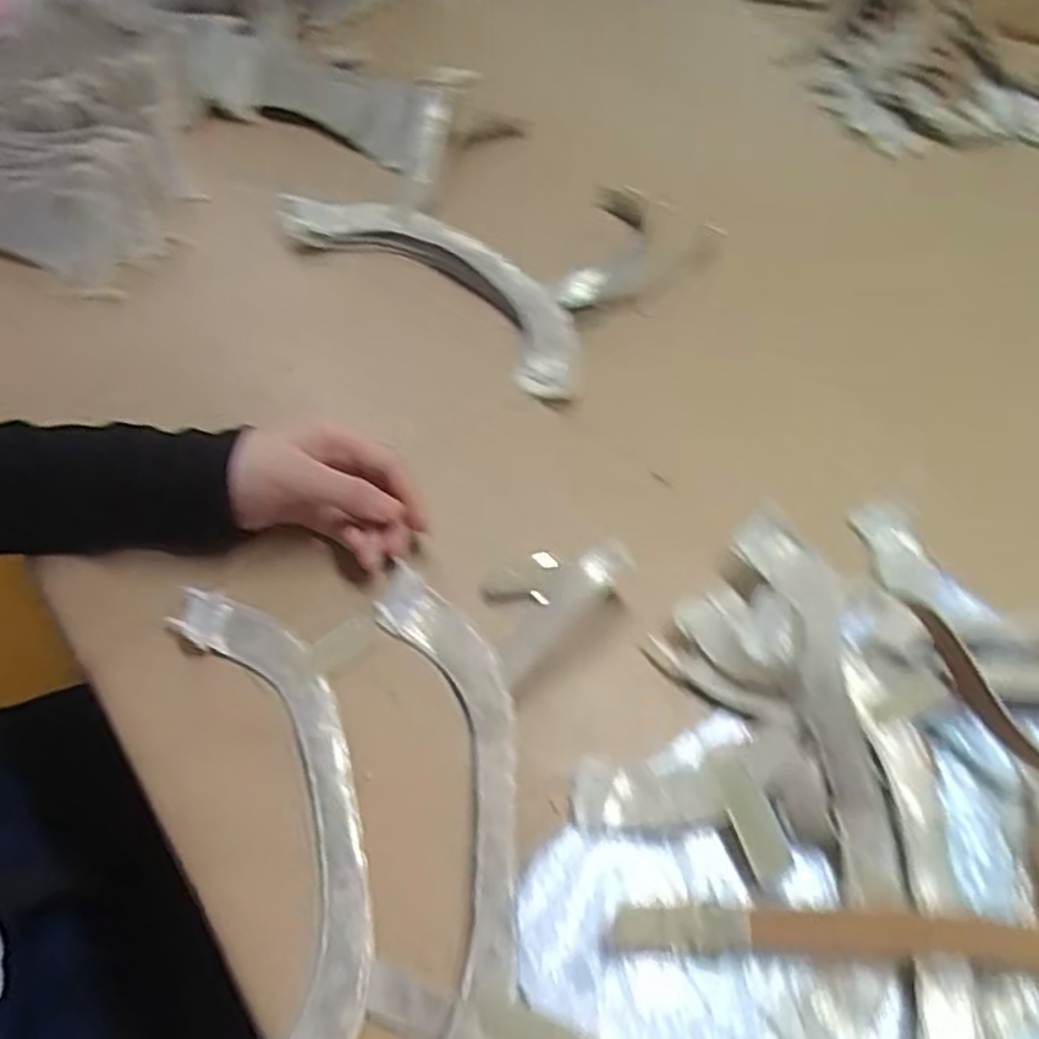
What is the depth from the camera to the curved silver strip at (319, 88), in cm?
69.8
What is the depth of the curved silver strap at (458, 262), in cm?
58.9
